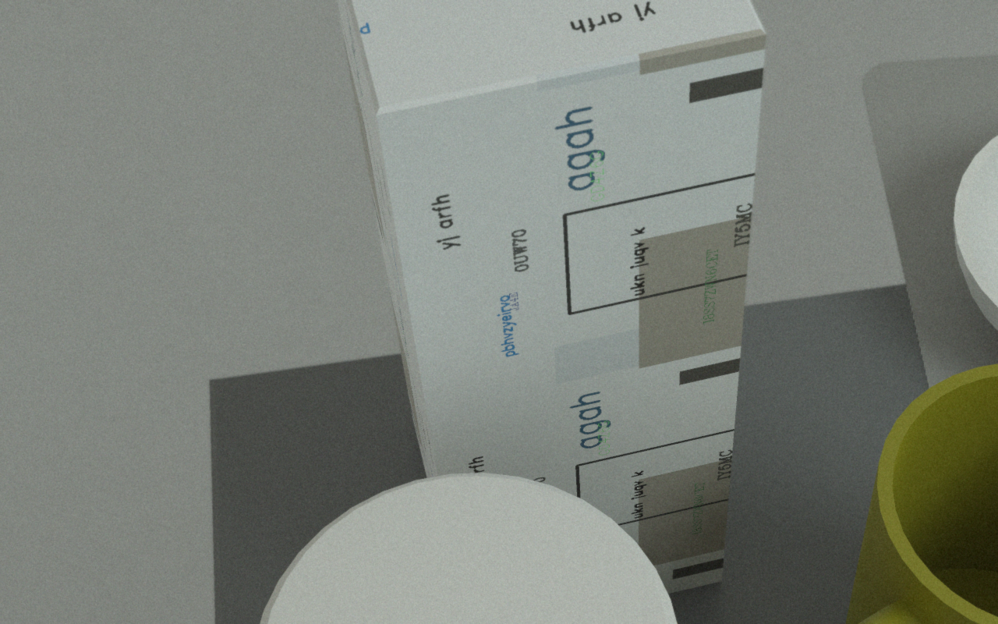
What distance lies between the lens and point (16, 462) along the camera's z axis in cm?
159.8

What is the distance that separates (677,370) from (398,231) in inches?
3.13

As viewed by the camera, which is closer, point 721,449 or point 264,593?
point 721,449

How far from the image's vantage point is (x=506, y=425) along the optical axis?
0.351m

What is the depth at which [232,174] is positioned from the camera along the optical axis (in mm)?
1808

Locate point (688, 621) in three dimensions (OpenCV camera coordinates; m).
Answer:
(0.047, 0.076, 0.419)

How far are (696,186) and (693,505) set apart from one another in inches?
4.33

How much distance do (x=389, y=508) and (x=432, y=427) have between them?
0.029m

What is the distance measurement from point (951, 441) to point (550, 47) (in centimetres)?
14.6

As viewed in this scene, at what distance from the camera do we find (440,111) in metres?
0.277

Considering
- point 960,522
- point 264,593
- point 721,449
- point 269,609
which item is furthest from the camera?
point 264,593

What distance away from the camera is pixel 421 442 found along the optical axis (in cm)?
42.8

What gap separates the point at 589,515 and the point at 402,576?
0.119 ft

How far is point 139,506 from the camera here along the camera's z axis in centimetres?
155.9

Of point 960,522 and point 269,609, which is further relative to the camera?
point 960,522

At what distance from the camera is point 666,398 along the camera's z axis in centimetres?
35.6

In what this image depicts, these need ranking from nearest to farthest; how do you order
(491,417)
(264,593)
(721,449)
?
1. (491,417)
2. (721,449)
3. (264,593)

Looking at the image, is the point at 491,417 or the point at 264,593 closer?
the point at 491,417

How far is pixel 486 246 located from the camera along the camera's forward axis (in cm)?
30.5

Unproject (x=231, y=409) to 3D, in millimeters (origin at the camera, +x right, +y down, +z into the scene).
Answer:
(-73, 27, 468)

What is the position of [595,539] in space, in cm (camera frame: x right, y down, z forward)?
(1.8, 4.2, 31.4)

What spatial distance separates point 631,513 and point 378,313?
4.265ft

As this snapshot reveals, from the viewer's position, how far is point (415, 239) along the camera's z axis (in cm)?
30.0
